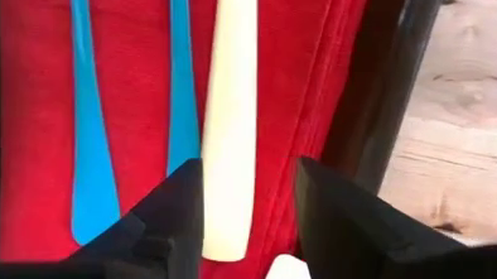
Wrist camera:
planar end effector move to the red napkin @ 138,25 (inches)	1.3 left; 1.3 up
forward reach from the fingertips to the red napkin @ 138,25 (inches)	1.6
